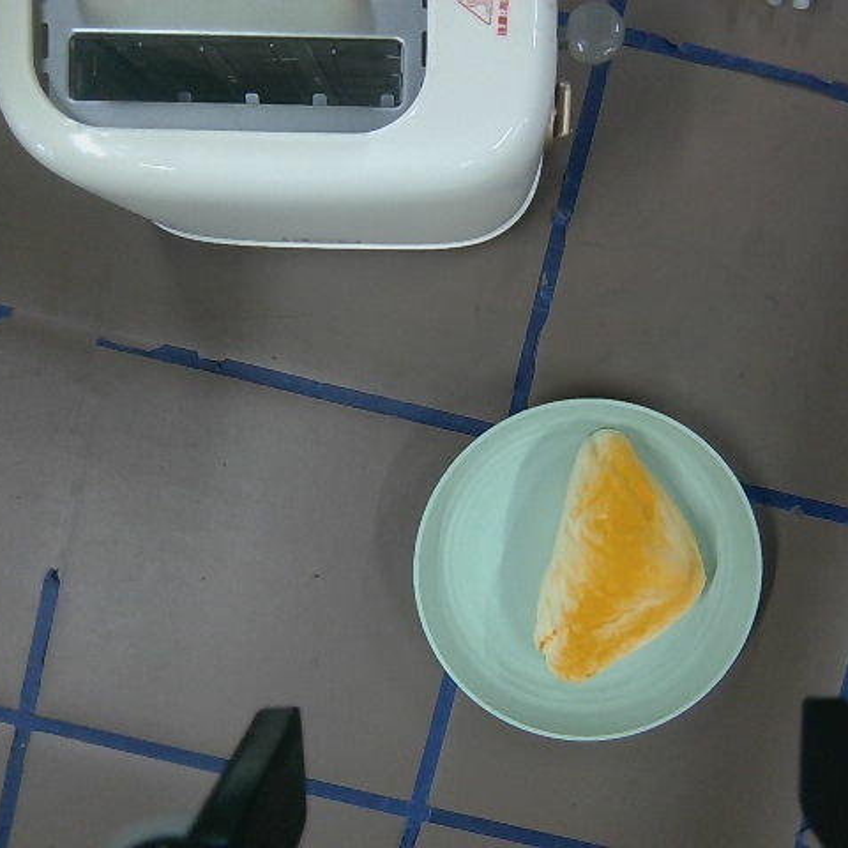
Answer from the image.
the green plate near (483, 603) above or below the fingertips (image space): above
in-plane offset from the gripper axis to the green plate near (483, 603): 1.5 centimetres left and 7.9 centimetres down
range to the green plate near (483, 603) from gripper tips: 33.1 centimetres
